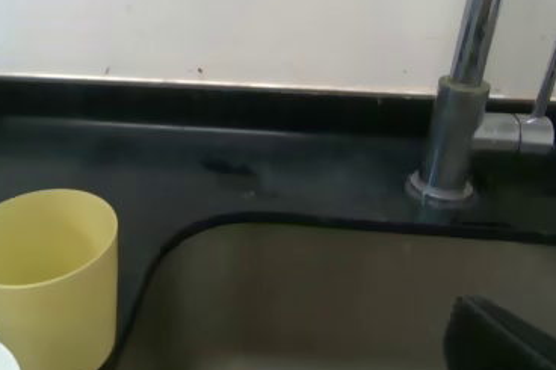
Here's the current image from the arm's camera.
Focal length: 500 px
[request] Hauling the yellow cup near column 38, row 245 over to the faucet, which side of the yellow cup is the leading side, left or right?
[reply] right
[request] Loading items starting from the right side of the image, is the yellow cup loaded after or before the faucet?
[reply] after
